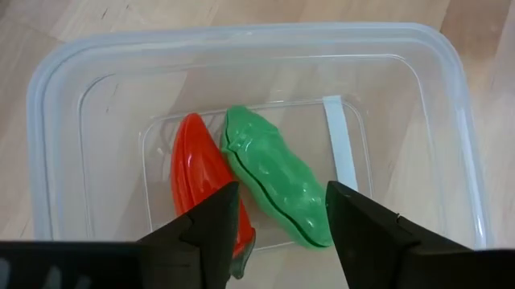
How far does the hand have to reach forward to get level with the oblong green toy vegetable? No need to be exact.
~14 millimeters.

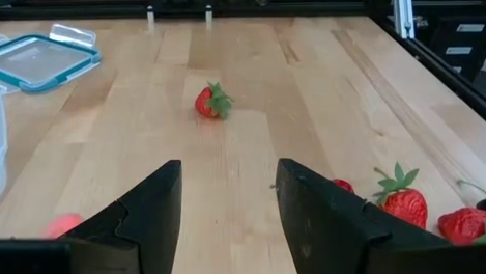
How far does the hand have to reach forward to get level with the strawberry @ column 212, row 104? No need to be exact.
~242 millimeters.

